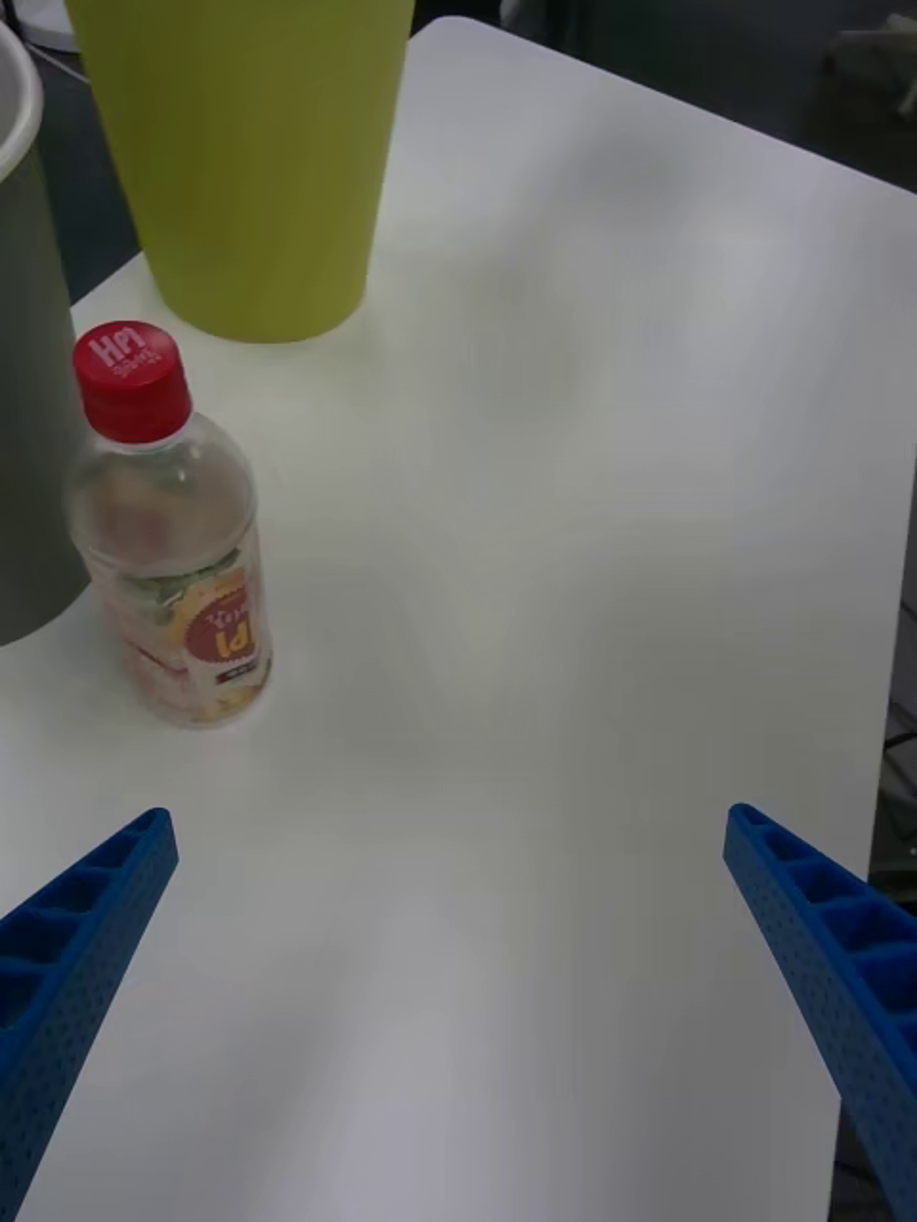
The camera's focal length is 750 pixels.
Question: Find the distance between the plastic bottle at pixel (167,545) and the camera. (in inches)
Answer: Roughly 10.0 in.

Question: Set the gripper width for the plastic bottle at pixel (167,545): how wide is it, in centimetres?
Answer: Around 6.1 cm across.

